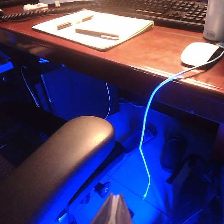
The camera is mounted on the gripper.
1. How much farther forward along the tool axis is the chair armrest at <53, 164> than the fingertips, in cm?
16.6 centimeters
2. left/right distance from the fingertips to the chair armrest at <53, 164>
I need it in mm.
left 111 millimeters
